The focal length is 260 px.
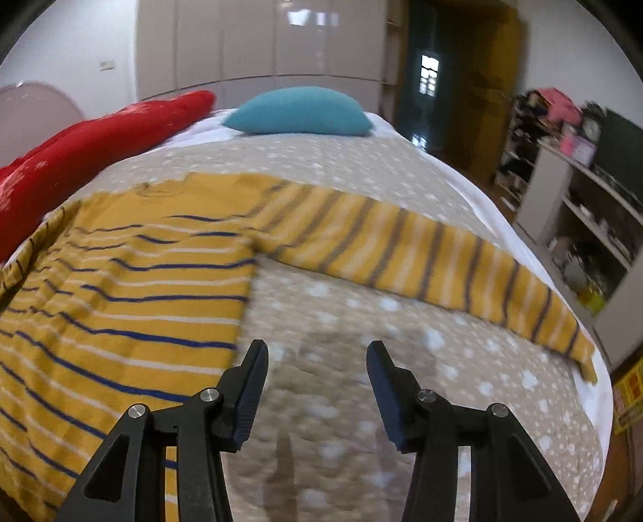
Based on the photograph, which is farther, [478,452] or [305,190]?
[305,190]

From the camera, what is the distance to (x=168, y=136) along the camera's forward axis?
30.07 inches

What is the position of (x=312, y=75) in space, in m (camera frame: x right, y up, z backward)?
(-0.060, 1.500, -1.655)

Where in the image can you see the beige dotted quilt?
(341, 329)

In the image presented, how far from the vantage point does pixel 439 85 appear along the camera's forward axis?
2.30 metres

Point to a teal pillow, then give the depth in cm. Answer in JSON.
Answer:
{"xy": [298, 111], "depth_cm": 64.2}

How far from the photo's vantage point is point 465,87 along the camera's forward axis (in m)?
2.08

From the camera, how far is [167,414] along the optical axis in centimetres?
6.2

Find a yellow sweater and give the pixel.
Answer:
[125,279]

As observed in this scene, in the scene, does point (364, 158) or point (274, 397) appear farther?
point (364, 158)

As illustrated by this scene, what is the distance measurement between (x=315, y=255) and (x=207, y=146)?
51.0 centimetres

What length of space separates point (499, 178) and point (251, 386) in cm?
250.7

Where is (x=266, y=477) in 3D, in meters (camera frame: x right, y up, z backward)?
(-0.034, -0.135, -0.114)

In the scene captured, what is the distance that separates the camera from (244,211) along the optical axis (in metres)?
0.29

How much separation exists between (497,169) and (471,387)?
8.006 feet

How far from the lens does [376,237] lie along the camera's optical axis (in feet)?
0.87

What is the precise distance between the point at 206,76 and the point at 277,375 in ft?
7.66

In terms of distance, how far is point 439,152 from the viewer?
9.202ft

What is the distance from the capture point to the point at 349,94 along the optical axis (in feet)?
5.83

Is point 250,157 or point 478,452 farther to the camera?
point 250,157
